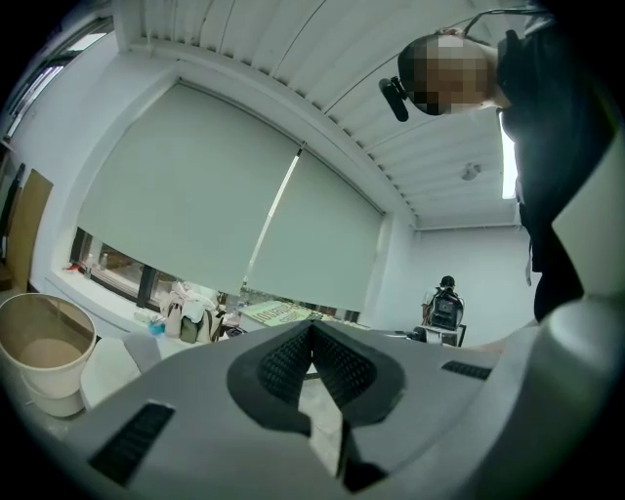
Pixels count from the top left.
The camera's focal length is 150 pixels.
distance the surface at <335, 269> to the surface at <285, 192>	86.4 cm
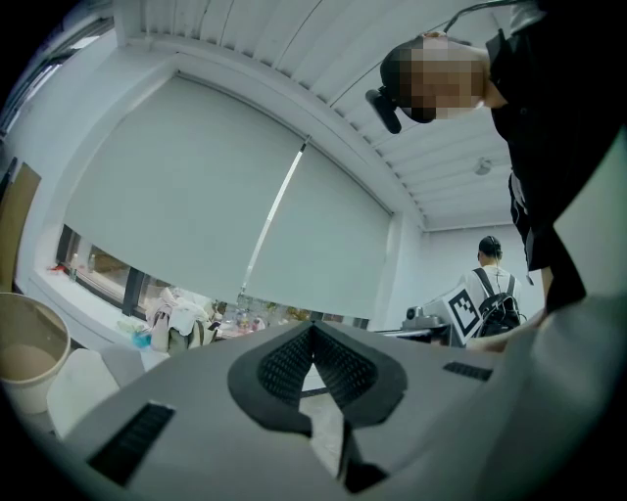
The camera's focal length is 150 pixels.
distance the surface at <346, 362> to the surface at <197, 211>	125.1 cm
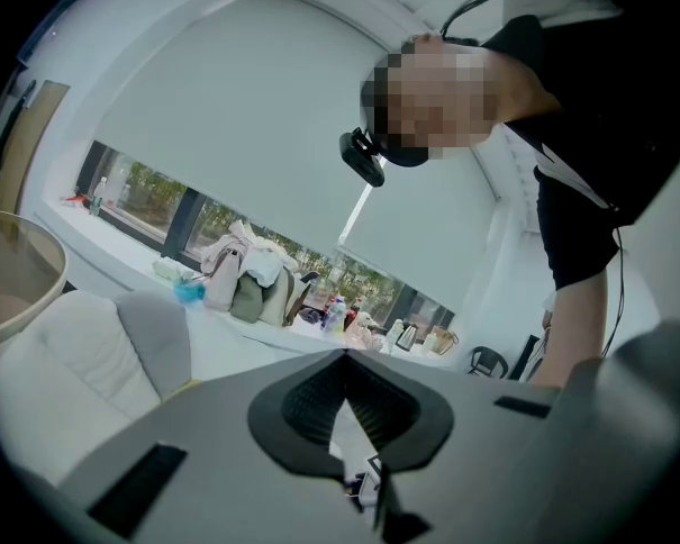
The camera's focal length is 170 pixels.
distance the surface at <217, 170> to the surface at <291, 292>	68.6 cm
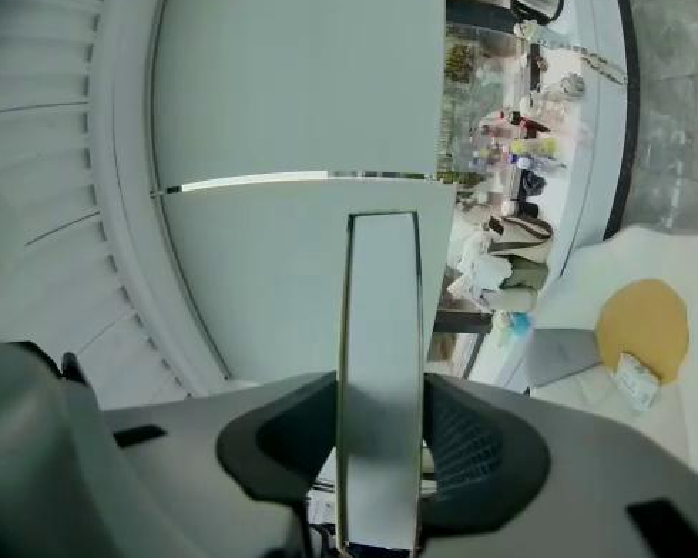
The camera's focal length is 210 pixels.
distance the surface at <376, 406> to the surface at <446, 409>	3.4 cm
